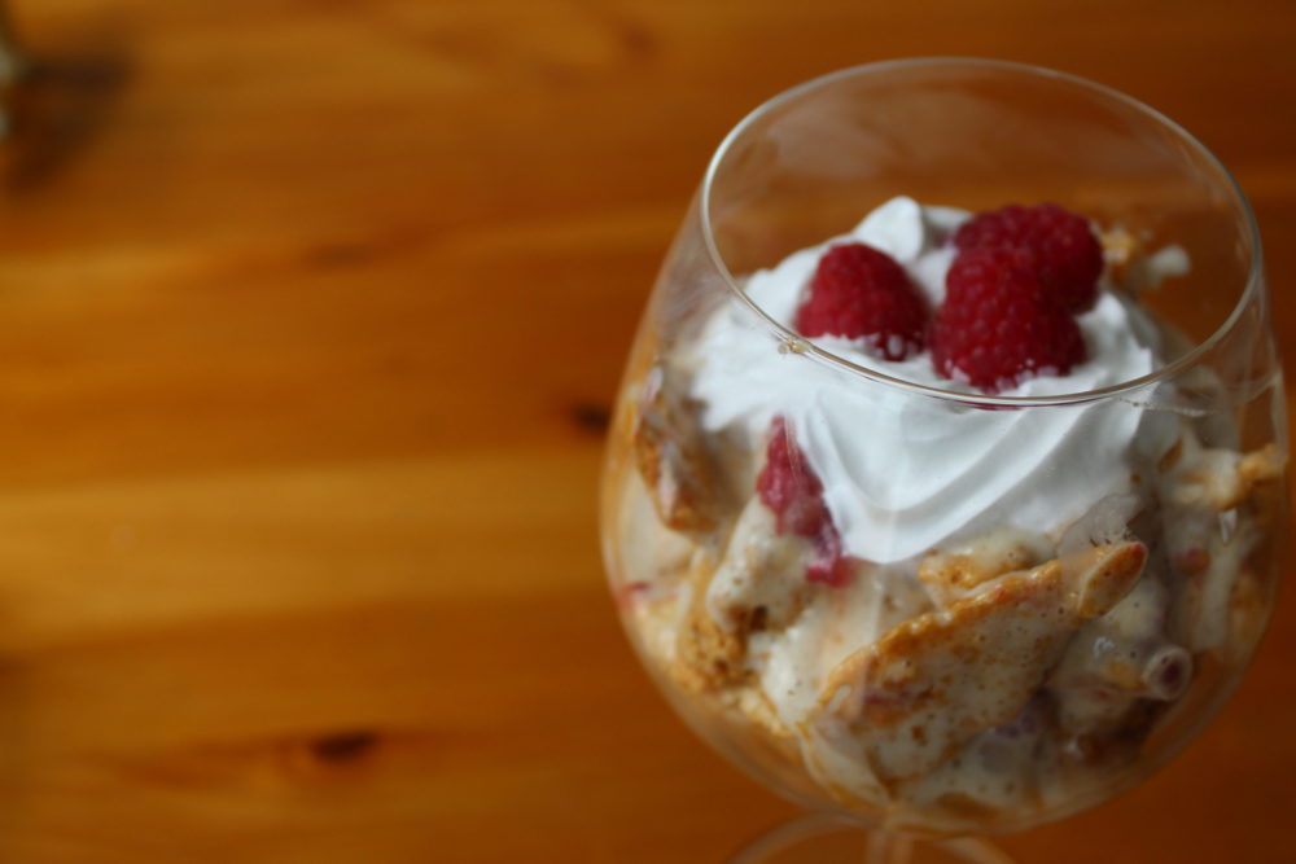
The raspberry at pixel (801, 505) sits 27 centimeters from the camera.
The crumbled biscuit piece at pixel (970, 662) sits 27 centimeters from the camera.
The swirl of whipped cream at pixel (916, 435) sits 26 centimeters from the camera.
The glass rim at pixel (955, 394) sits 26 centimeters from the camera.
Of the two objects, the glass rim at pixel (955, 394) and the crumbled biscuit piece at pixel (970, 662), the larger is the glass rim.
The vector from the glass rim at pixel (955, 394) to the swirl of whipped cream at pixel (916, 435) has a length of 1 centimeter.
The true length of the raspberry at pixel (801, 505), not its pixel size, is 2 centimeters.
The physical width of the swirl of whipped cream at pixel (916, 435) comes out to 5 centimeters.
